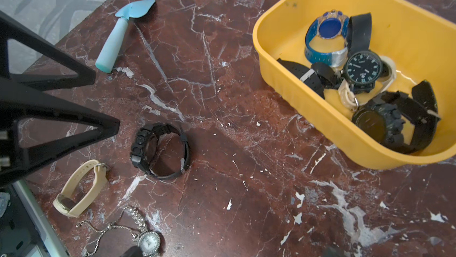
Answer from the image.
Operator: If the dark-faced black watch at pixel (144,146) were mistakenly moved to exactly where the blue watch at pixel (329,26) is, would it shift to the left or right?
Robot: right
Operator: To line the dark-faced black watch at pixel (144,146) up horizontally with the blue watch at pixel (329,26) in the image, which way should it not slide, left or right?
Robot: left
